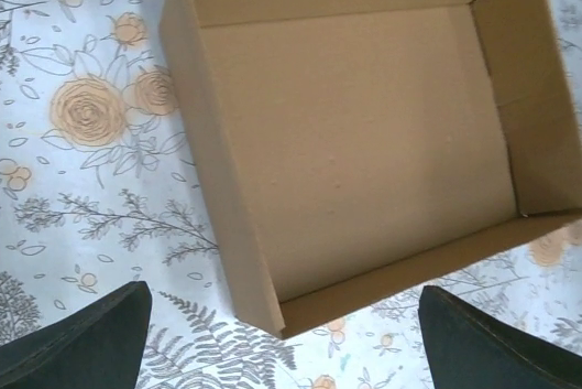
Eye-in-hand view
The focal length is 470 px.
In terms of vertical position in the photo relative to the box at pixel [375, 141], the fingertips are further down.
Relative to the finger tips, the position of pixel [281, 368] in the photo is lower.
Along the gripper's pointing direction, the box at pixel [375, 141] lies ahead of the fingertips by 186 mm.
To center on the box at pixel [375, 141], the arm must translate right.
